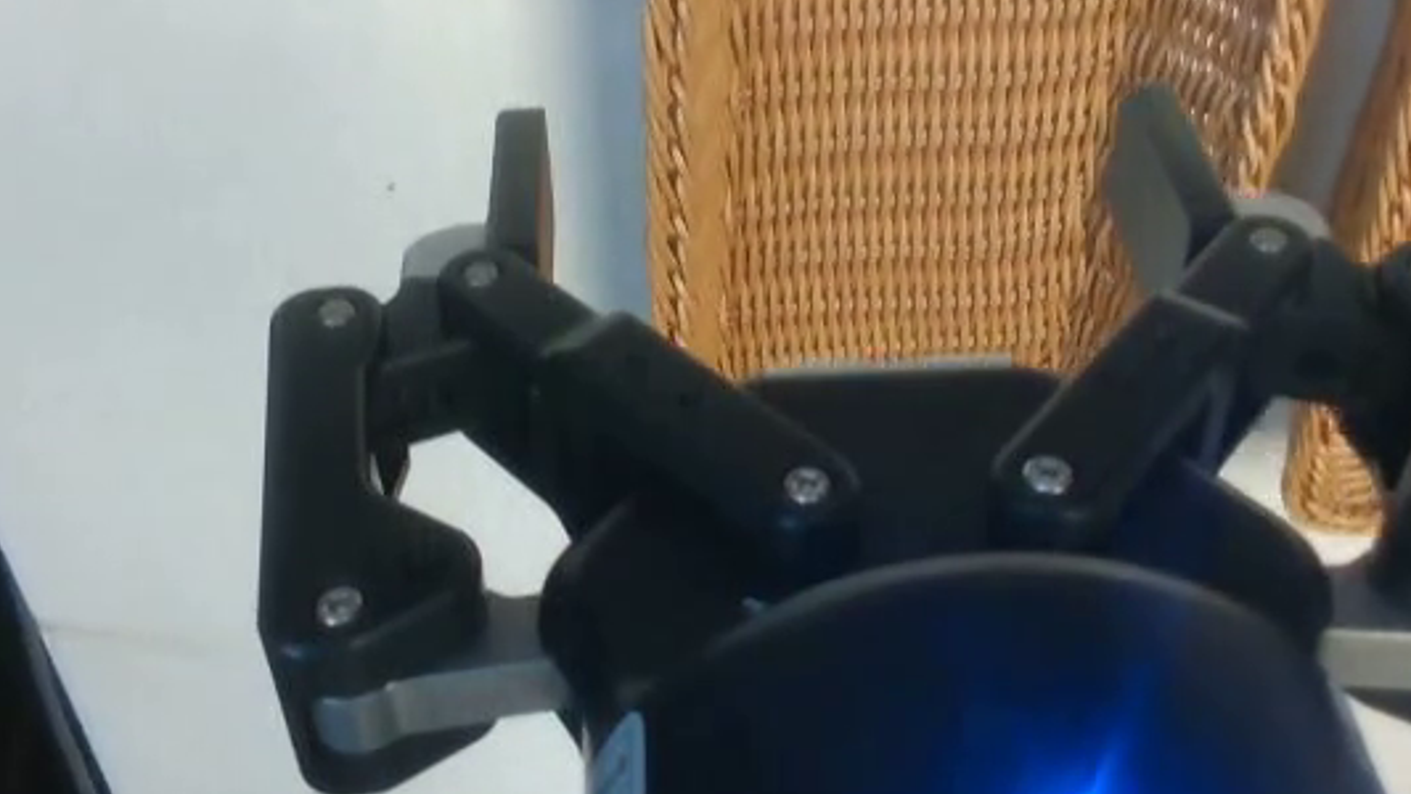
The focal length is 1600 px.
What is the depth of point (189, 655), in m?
0.728
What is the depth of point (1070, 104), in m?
0.552
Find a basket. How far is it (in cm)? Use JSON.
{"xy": [909, 9], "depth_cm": 52.1}
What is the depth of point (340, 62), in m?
0.530
